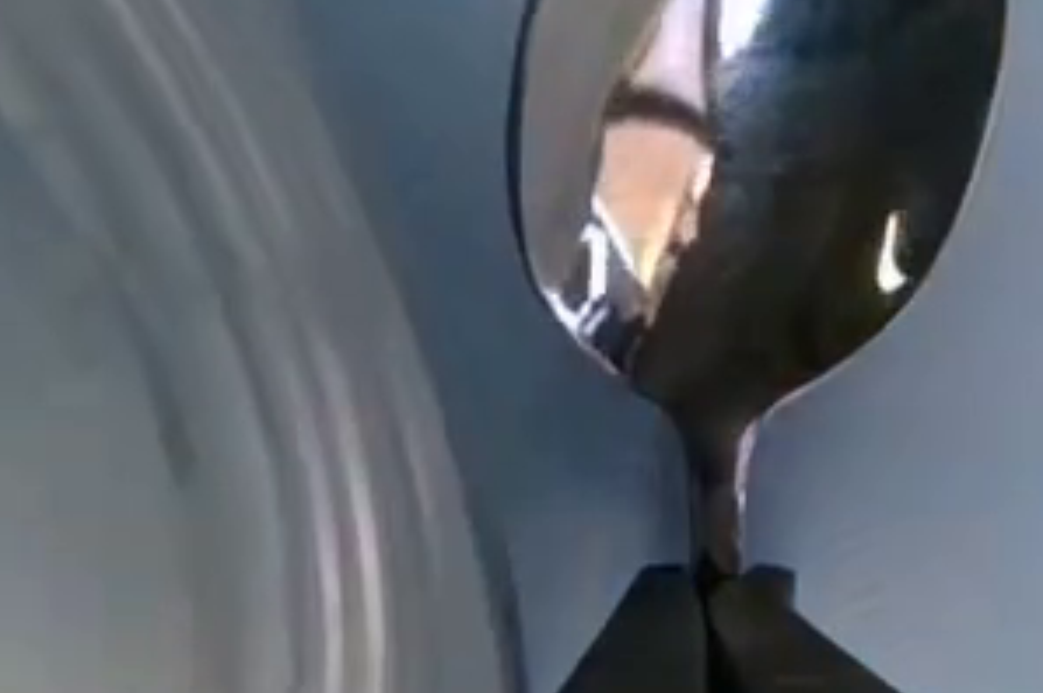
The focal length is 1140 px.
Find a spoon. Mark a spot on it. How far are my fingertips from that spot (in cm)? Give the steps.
Where the fingertips would meet: at (712, 615), depth ≈ 10.9 cm
Spoon: at (757, 71), depth ≈ 9.0 cm
Forward = object depth - fingertip depth = 9.0 - 10.9 = -1.9 cm
Right of the fingertips ≈ 0.2 cm
Down from the fingertips ≈ -4.6 cm
Total distance = √(forward² + right² + down²) = √((-1.9)² + 0.2² + (-4.6)²) = 5.0 cm
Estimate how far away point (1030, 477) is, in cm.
10.4
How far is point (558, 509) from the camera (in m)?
0.111
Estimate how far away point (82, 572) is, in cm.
12.0
